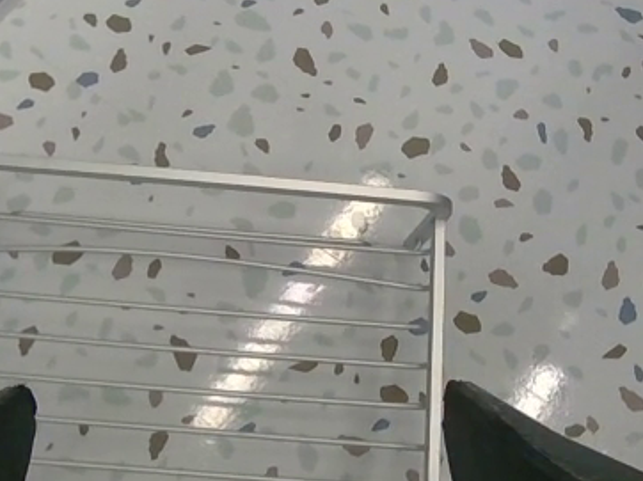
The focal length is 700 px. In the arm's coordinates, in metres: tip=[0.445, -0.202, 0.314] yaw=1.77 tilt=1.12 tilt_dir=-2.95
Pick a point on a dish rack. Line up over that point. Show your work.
Dish rack: at (224, 345)
Spot straight below the gripper: (250, 449)
Offset right in the image ≈ -0.018 m
Offset up in the image ≈ 0.066 m
Image right, in the arm's axes = (cos(yaw), sin(yaw)) = (cos(1.77), sin(1.77)) = (-0.198, 0.980)
Image up, in the arm's axes = (-sin(yaw), cos(yaw)) = (-0.980, -0.198)
Move = offset right × image right + offset up × image up = -0.018 × (-0.198, 0.980) + 0.066 × (-0.980, -0.198) = (-0.061, -0.031) m
Goal = tip + move = (0.445, -0.202) + (-0.061, -0.031) = (0.384, -0.233) m
Length of the move = √((-0.061)² + (-0.031)²) = 0.068 m
Lined up already (within 0.02 m)? 0.068 ≥ 0.02, so no
